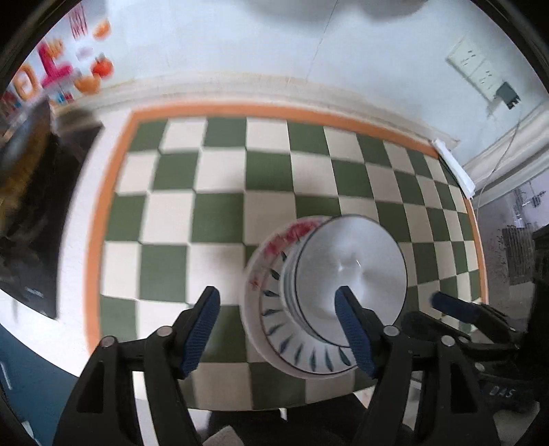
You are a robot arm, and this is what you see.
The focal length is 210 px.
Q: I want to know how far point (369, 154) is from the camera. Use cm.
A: 38.1
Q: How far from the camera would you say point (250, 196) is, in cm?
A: 30.4
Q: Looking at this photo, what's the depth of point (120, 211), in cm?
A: 25.9
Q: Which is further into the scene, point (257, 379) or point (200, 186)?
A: point (200, 186)
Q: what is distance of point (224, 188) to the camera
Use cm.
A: 30.1
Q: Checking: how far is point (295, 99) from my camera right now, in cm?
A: 38.9
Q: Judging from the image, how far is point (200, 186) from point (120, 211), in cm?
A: 13.7
